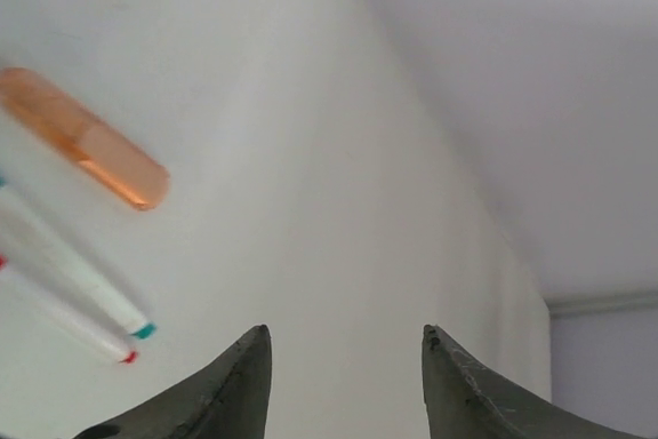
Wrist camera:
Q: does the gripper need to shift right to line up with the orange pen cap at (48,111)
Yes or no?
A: no
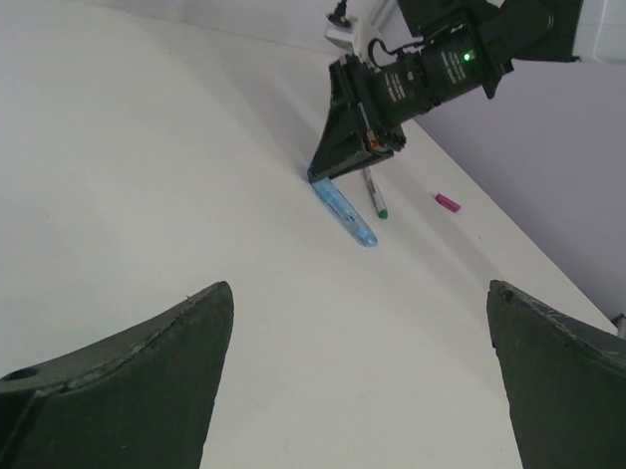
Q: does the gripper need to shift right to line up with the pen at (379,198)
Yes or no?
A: yes
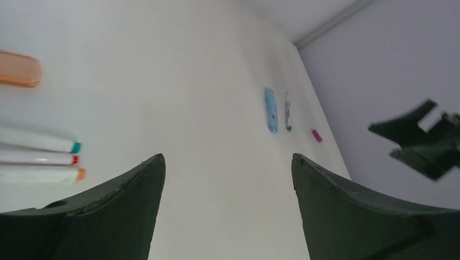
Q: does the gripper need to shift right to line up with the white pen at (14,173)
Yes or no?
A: no
